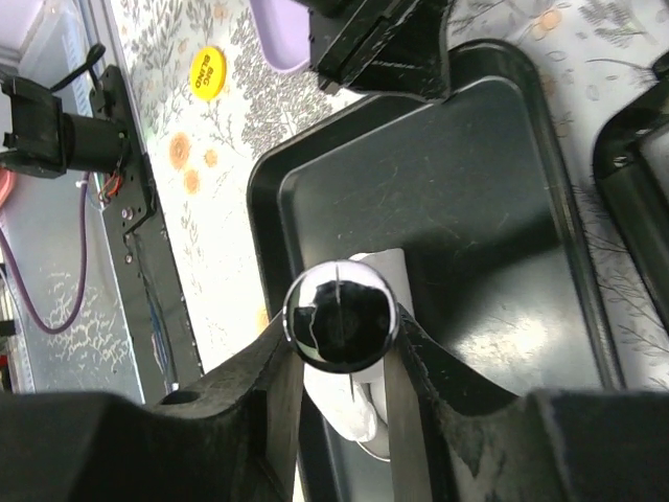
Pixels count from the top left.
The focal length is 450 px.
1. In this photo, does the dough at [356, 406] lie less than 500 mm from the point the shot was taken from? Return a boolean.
True
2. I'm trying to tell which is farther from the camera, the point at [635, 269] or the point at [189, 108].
The point at [189, 108] is the more distant one.
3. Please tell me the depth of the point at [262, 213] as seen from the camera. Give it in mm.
Maybe 388 mm.
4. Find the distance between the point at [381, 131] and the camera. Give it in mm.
Approximately 327 mm.
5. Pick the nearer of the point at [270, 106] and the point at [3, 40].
The point at [270, 106].
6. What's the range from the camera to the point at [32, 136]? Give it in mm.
Looks like 438 mm.
